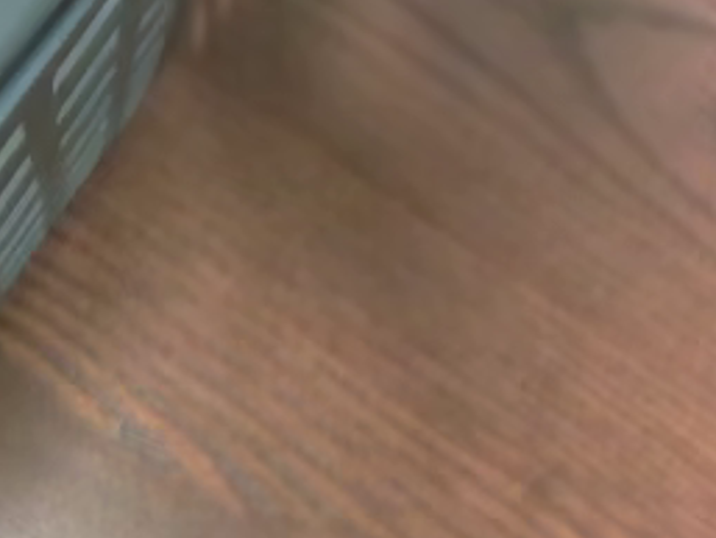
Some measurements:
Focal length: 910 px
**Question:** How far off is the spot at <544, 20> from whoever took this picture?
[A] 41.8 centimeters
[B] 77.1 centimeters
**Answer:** [A] 41.8 centimeters

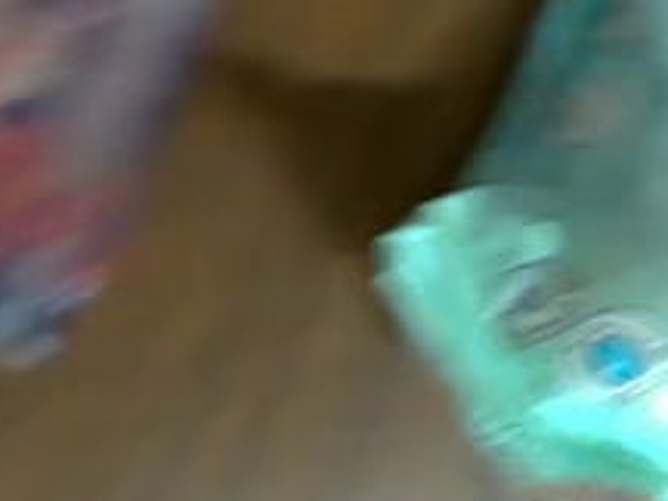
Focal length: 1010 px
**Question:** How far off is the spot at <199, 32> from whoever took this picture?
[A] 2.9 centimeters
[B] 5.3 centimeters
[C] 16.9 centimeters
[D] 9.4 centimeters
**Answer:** [C] 16.9 centimeters

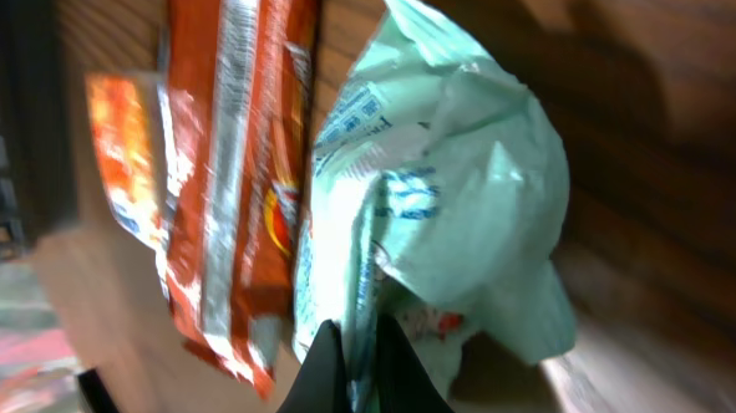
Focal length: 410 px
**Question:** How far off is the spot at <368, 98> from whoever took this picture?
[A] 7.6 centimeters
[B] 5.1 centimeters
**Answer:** [A] 7.6 centimeters

